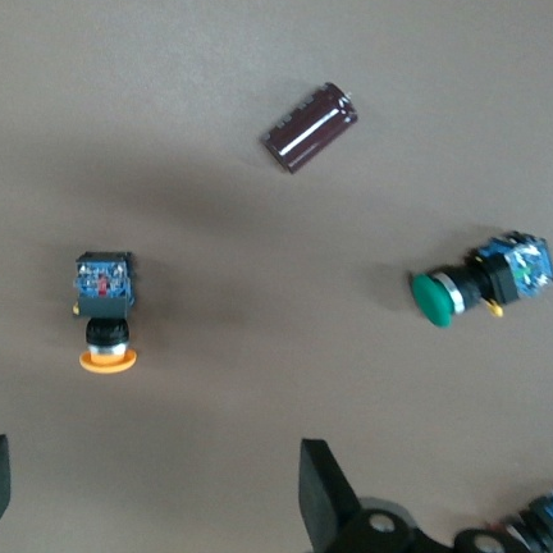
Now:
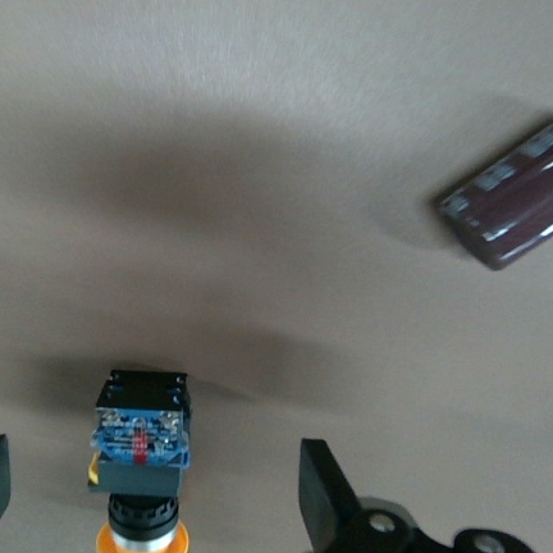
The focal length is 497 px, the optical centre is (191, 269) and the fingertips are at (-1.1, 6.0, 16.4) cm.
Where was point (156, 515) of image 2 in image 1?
[114, 331]
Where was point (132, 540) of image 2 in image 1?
[100, 346]
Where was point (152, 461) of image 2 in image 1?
[109, 294]
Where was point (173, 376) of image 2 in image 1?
[123, 253]
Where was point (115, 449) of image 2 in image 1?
[87, 288]
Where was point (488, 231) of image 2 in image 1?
[280, 149]
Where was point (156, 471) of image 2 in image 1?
[112, 302]
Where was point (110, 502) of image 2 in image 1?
[87, 328]
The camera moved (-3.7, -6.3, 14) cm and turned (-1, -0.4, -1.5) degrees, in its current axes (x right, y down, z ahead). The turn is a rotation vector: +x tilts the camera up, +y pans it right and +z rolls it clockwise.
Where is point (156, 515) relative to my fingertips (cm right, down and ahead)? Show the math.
Same point in image 1: (114, 331)
Lens distortion: small
Corrected for the turn = (114, 331) rotated by (1, 0.4, 1.5) degrees = (116, 320)
Disparity in y = 320 - 515 = -195 px
Pixels from centre = 320 - 269 = 51 px
Depth = (focal length · move down - pixels from centre · move ahead) / disparity = (497 · (-6.3) - 51 · 14) / (-195) = (-3131.1 - 714) / (-195) = -3845.1 / (-195) = 19.7 cm
Right of the camera = (x - centre x) · depth / focal length = (156 - 191) · 19.7 / 497 = -1.4 cm
Down from the camera = (y - centre y) · depth / focal length = (515 - 269) · 19.7 / 497 = 9.8 cm
From the fingertips = (right, down, depth) - fingertips = (-1.4, 9.8, 19.7) - (-1.1, 6.0, 16.4) = (-0.3, 3.8, 3.3) cm
Between the fingers? no
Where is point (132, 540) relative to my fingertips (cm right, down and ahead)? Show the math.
Same point in image 1: (100, 346)
Lens distortion: small
Corrected for the turn = (100, 346) rotated by (1, 0.4, 1.5) degrees = (102, 335)
Disparity in y = 335 - 540 = -205 px
Pixels from centre = 335 - 269 = 66 px
Depth = (focal length · move down - pixels from centre · move ahead) / disparity = (497 · (-6.3) - 66 · 14) / (-205) = (-3131.1 - 924) / (-205) = -4055.1 / (-205) = 19.8 cm
Right of the camera = (x - centre x) · depth / focal length = (132 - 191) · 19.8 / 497 = -2.4 cm
Down from the camera = (y - centre y) · depth / focal length = (540 - 269) · 19.8 / 497 = 10.8 cm
From the fingertips = (right, down, depth) - fingertips = (-2.4, 10.8, 19.8) - (-1.1, 6.0, 16.4) = (-1.3, 4.8, 3.4) cm
Between the fingers? no
